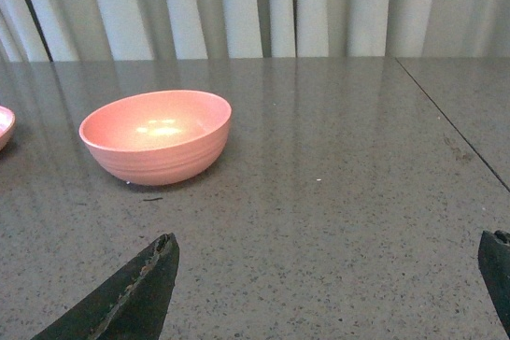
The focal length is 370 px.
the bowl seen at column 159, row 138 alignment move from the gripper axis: Left: 5.8 inches and down: 4.5 inches
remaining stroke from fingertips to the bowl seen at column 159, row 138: 11.1 inches
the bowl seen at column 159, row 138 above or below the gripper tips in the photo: Above
